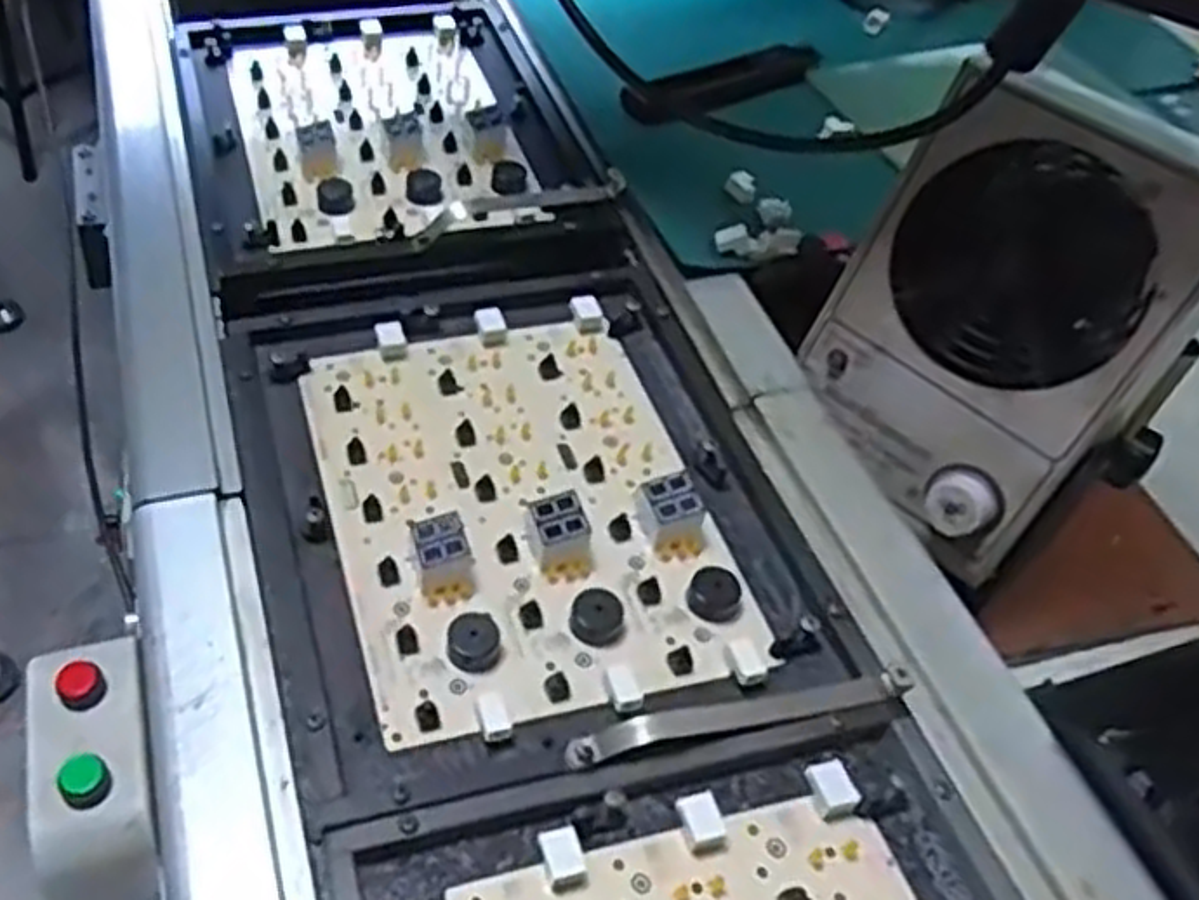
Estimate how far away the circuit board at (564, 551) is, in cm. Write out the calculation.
Opposite edges: (487, 309), (582, 710)
Real size ≈ 18.6 cm
Size in pixels = √((582 - 487)² + (710 - 309)²) = 412 px
Focal length ≈ 1070 px
Depth = focal length · real size / size in pixels = 1070 · 18.6 / 412 = 48.3 cm
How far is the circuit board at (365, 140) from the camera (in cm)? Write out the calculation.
Opposite edges: (248, 163), (511, 127)
Real size ≈ 16.8 cm
Size in pixels = √((511 - 248)² + (163 - 127)²) = 265 px
Depth = focal length · real size / size in pixels = 1070 · 16.8 / 265 = 67.8 cm
